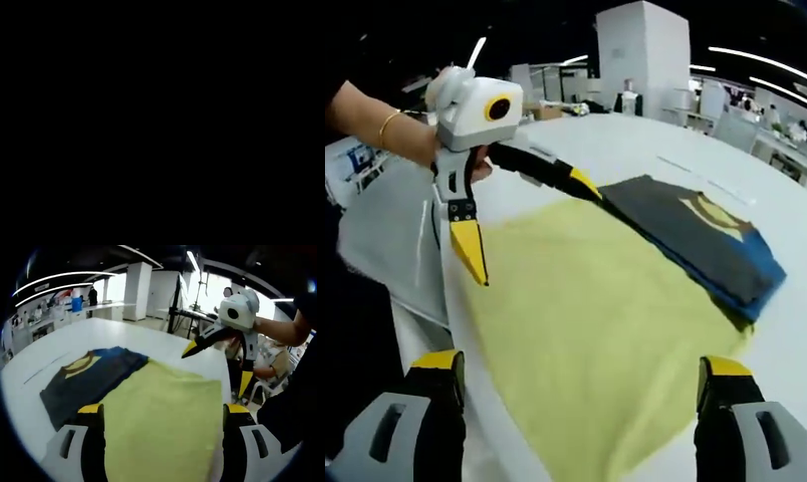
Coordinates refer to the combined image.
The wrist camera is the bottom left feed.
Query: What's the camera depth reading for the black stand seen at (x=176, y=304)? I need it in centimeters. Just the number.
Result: 67.6
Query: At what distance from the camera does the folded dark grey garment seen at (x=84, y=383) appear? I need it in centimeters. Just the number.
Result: 19.4
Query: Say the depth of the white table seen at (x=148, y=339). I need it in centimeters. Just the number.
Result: 47.5
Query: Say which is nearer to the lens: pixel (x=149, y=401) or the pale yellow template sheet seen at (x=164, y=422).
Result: pale yellow template sheet seen at (x=164, y=422)
